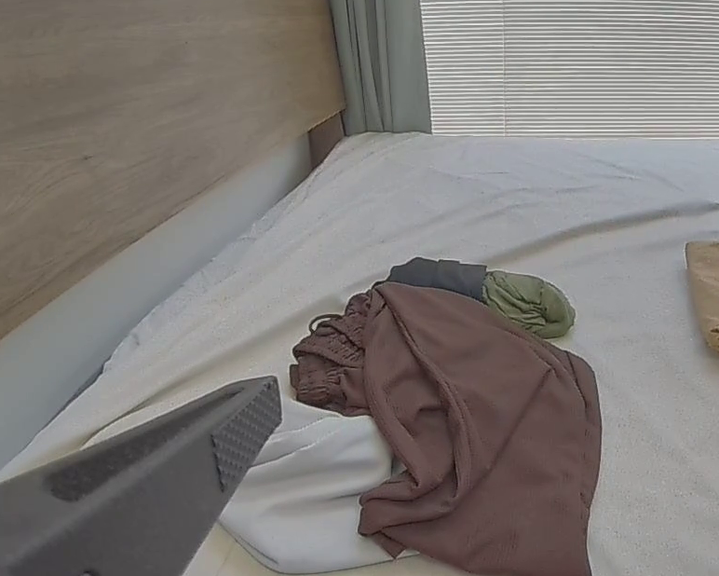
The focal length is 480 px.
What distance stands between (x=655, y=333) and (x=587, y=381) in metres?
0.133

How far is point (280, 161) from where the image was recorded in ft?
3.985

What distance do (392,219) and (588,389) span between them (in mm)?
522

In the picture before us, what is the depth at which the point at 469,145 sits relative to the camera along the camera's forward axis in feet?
4.277

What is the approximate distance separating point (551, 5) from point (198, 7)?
105.0cm

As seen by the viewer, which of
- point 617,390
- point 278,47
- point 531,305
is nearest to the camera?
point 617,390

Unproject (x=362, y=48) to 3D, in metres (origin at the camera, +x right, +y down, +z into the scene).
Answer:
(-0.015, -0.692, 1.320)

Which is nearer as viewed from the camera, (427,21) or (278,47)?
(278,47)

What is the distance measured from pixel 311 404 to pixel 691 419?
38.6cm

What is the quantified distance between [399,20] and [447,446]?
1.222 metres

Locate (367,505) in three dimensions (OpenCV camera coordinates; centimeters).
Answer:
(0.0, 17.0, 38.7)

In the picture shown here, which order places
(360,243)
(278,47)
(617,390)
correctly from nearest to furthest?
(617,390) < (360,243) < (278,47)

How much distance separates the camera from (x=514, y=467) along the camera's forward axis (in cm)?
41.6

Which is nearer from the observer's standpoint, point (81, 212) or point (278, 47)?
point (81, 212)

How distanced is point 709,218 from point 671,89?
78.7 cm

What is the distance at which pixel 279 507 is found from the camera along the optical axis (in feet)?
1.323

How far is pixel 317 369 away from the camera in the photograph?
547 millimetres

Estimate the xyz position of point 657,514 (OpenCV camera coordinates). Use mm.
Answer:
(234, 210, 360)

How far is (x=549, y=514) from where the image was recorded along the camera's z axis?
368 millimetres

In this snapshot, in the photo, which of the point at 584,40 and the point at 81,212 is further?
the point at 584,40

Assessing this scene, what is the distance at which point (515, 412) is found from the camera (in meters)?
0.450

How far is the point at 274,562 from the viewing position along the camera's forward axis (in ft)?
1.229

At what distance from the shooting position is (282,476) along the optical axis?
0.411 metres
